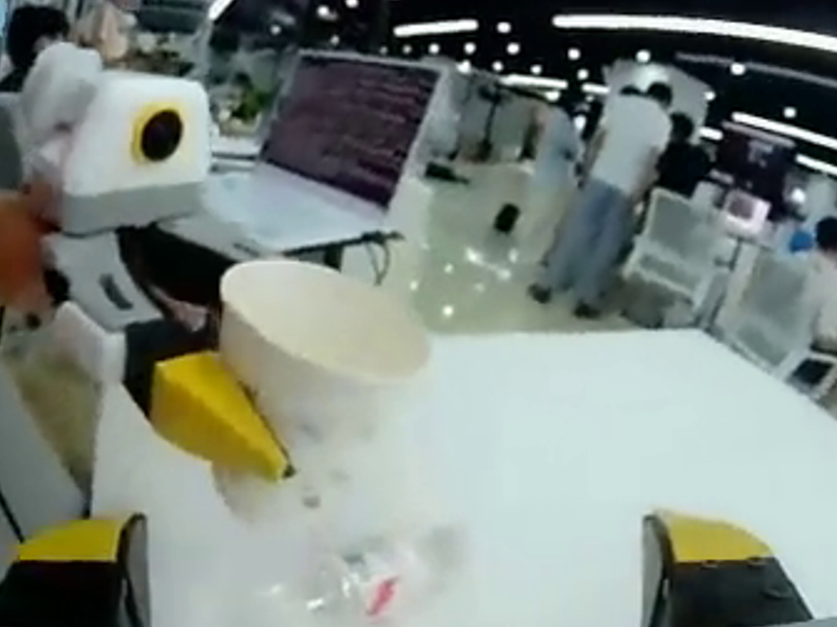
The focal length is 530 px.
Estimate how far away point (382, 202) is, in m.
0.738
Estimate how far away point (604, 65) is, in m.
4.797
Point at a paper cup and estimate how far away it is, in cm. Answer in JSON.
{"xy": [342, 406], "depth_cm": 14.6}
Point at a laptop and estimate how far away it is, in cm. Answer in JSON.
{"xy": [320, 187], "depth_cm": 81.5}
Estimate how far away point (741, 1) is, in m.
3.080
